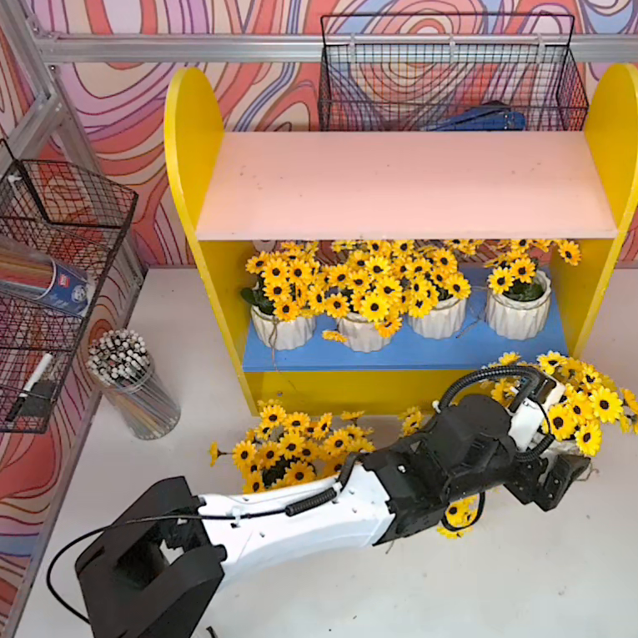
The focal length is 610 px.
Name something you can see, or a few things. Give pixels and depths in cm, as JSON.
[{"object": "blue object in rear basket", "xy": [494, 117], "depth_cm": 90.4}]
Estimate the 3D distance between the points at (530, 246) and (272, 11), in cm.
51.2
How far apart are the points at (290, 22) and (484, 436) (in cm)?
68.6
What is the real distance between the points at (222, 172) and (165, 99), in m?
0.14
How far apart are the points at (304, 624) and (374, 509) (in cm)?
37.6
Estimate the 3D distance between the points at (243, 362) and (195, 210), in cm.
25.6
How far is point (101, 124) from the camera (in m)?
1.01
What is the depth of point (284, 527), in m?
0.49
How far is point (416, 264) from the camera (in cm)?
83.7
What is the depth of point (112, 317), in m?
1.18
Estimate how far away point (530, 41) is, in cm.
90.0
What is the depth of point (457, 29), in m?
0.92
